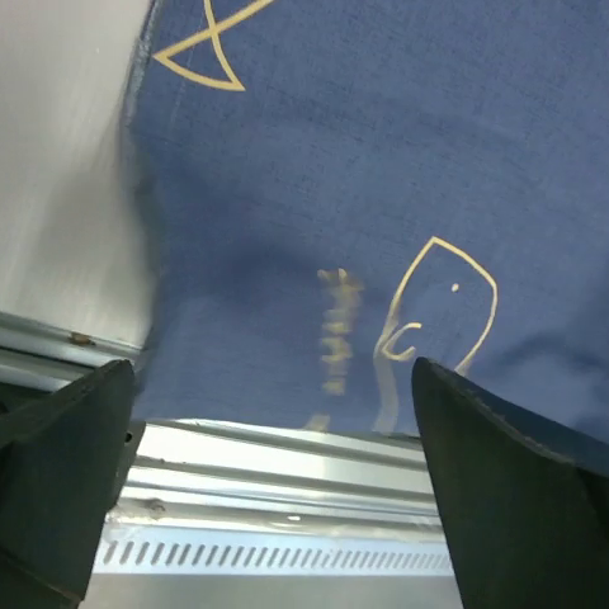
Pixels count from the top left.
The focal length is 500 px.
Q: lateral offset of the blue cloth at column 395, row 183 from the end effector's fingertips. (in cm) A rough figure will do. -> 8 to the right
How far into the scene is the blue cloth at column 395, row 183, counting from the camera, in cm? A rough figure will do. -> 32
